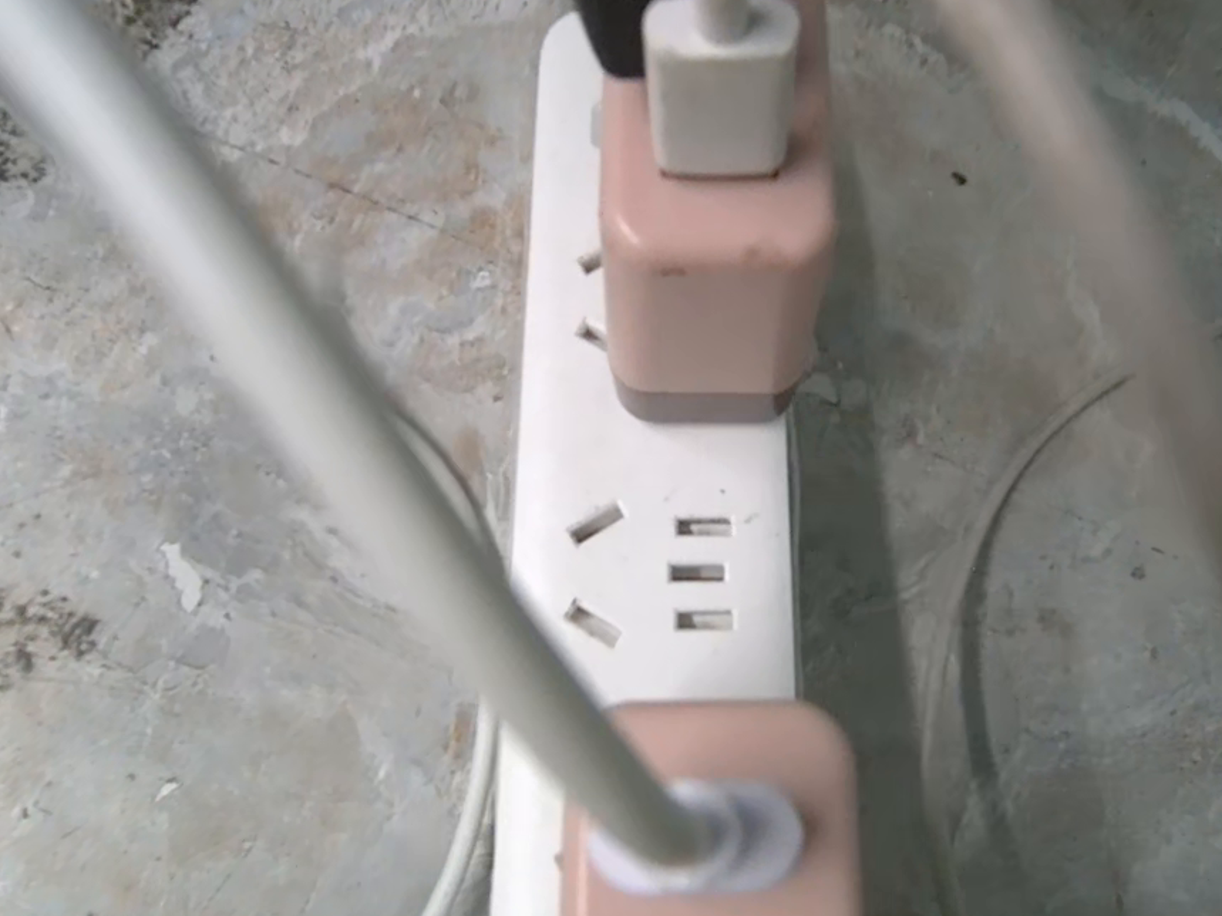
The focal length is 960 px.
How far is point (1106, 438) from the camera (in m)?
0.185
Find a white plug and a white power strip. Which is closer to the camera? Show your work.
White plug: at (720, 40), depth ≈ 8.6 cm
White power strip: at (655, 514), depth ≈ 12.9 cm
Compare the depths: 8.6 < 12.9
Closer: white plug
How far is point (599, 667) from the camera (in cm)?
12.2
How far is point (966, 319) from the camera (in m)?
0.187
